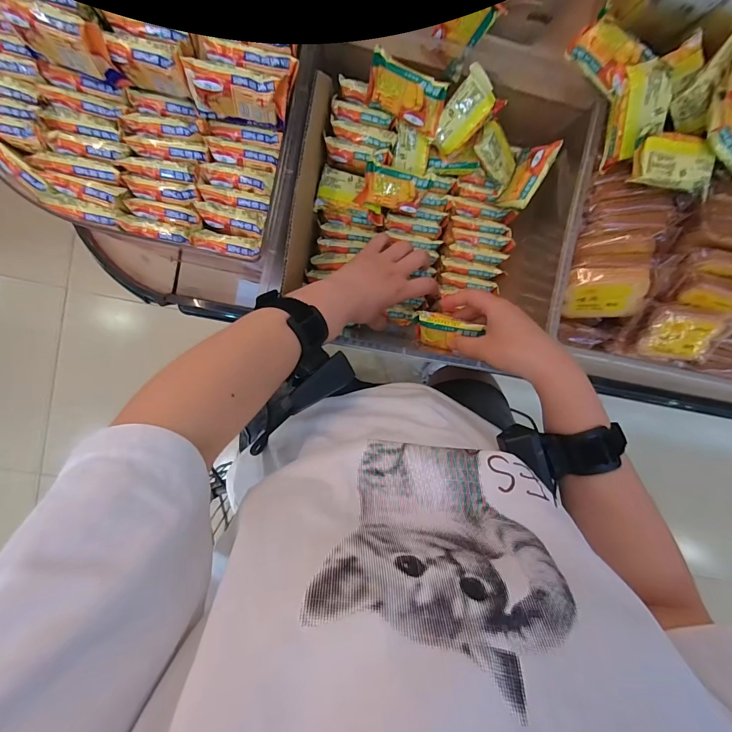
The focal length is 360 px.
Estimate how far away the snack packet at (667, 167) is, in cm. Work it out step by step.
Endpoints: (634, 154), (714, 168)
Physical size ~ 7.2 cm
Size in the image = sqrt((714 - 634)**2 + (168 - 154)**2) = 81 px
Distance = focal length * physical size / size in the image = 360 * 7.2 / 81 = 32.0 cm
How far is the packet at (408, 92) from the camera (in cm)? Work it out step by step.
Endpoints: (369, 75), (441, 112)
Physical size ~ 8.4 cm
Size in the image = sqrt((441 - 369)**2 + (112 - 75)**2) = 81 px
Distance = focal length * physical size / size in the image = 360 * 8.4 / 81 = 37.3 cm
